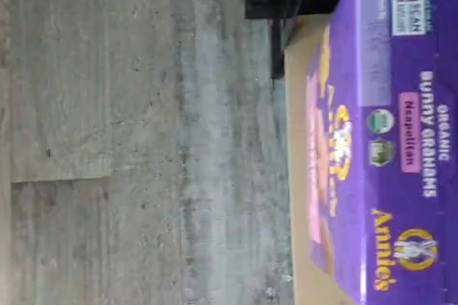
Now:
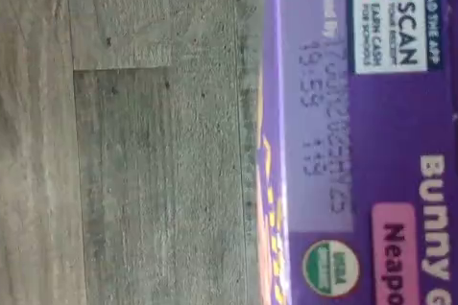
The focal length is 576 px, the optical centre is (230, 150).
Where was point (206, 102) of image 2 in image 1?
[146, 213]
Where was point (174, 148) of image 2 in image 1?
[111, 262]
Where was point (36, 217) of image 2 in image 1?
out of view
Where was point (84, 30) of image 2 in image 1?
[24, 141]
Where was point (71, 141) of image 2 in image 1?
[5, 255]
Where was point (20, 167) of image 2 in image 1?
out of view
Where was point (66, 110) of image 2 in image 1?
[2, 223]
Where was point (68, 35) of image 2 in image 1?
[9, 146]
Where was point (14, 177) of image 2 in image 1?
out of view
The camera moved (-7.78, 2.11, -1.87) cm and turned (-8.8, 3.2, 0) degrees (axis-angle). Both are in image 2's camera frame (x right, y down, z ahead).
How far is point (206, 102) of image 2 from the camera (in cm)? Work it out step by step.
In image 1: (146, 213)
Lens distortion: small
Corrected for the turn = (146, 213) rotated by (8.8, -3.2, 0) degrees = (113, 124)
Disparity in x = 113 - 206 = -93 px
Pixels from centre = 113 - 230 = -117 px
Depth = (focal length * move right - pixels from centre * move ahead) / disparity = (576 * (-7.78) - (-117) * (-1.87)) / (-93) = (-4481.28 - 218.79) / (-93) = -4700.07 / (-93) = 50.5 cm
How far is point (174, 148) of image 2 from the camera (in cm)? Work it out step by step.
In image 1: (111, 262)
Lens distortion: small
Corrected for the turn = (111, 262) rotated by (8.8, -3.2, 0) degrees = (79, 173)
Disparity in x = 79 - 174 = -95 px
Pixels from centre = 79 - 230 = -151 px
Depth = (focal length * move right - pixels from centre * move ahead) / disparity = (576 * (-7.78) - (-151) * (-1.87)) / (-95) = (-4481.28 - 282.37) / (-95) = -4763.65 / (-95) = 50.1 cm
